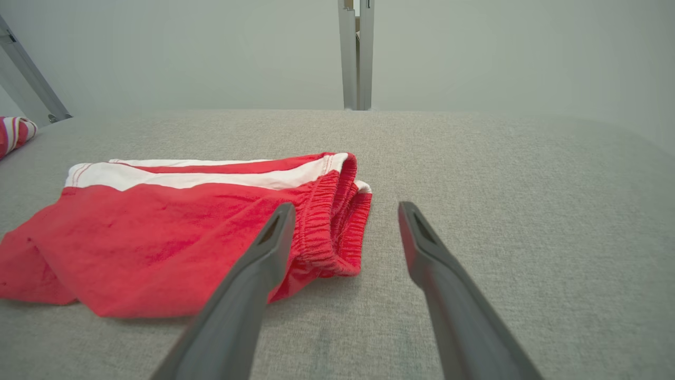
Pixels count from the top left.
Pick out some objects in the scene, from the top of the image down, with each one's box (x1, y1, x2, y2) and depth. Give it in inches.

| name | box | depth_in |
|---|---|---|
| grey metal post | [338, 0, 359, 110] | 22.6 |
| grey metal post | [359, 0, 375, 110] | 23.2 |
| red striped cloth | [0, 153, 372, 318] | 7.4 |

